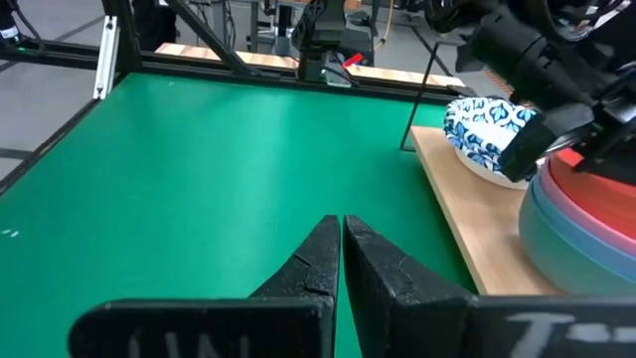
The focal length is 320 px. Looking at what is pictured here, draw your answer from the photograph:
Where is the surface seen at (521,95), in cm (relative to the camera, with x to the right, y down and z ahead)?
(16.9, -6.9, 26.4)

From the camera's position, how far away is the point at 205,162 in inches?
17.96

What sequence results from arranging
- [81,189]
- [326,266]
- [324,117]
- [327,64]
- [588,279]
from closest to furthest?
[326,266] < [588,279] < [81,189] < [324,117] < [327,64]

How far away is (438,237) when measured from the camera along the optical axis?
15.80 inches

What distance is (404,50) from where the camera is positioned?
3.76m

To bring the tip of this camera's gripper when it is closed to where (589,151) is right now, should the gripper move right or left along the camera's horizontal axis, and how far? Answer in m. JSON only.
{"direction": "right", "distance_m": 0.181}

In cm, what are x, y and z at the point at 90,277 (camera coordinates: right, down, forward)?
(-21.5, 9.3, 30.4)

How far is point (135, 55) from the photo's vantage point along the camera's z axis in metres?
0.63

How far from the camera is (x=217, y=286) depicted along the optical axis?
0.31 metres

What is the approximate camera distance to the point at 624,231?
0.23 metres

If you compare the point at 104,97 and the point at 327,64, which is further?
the point at 327,64

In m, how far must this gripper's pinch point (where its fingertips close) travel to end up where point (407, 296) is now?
0.05

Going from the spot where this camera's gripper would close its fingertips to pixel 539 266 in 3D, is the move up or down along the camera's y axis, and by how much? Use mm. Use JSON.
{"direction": "down", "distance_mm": 62}

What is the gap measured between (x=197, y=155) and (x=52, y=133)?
220mm

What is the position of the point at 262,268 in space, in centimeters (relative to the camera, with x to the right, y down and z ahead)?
(-5.6, 9.3, 33.6)

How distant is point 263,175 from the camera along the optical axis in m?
0.45

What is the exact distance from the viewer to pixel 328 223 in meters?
0.10

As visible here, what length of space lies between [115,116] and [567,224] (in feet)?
1.98

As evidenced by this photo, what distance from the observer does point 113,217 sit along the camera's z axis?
363 millimetres

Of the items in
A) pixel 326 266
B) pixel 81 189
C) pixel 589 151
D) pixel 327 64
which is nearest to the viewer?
pixel 326 266

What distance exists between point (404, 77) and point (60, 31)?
296.6 centimetres

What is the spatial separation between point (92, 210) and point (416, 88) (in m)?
0.66

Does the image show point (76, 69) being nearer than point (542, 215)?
No

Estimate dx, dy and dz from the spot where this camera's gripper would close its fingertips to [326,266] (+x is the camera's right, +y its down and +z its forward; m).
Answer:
(-0.008, 0.000, -0.039)

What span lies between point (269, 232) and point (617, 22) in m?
0.34

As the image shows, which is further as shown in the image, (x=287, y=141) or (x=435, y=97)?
(x=435, y=97)

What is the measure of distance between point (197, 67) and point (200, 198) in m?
0.39
